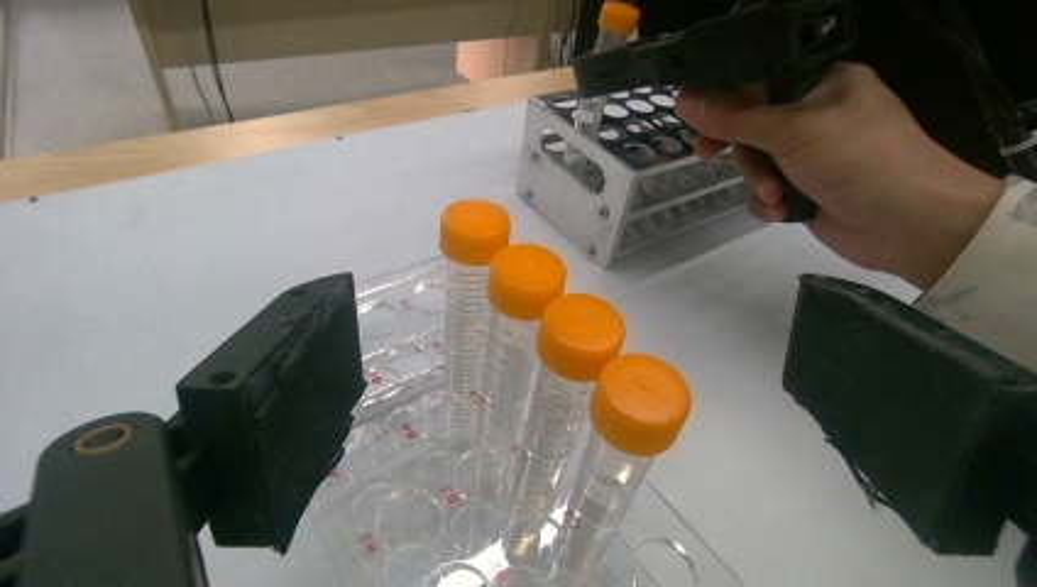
<question>Would a gripper moving from the orange cap at <473, 221> to the orange-capped tube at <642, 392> need to go rightward in the frame?</question>
<answer>yes</answer>
<question>An arm moving in from the image's left side grabs the first object it reaches horizontally. Which is it, the orange-capped tube or the orange cap at <473, 221>?</question>
<answer>the orange cap</answer>
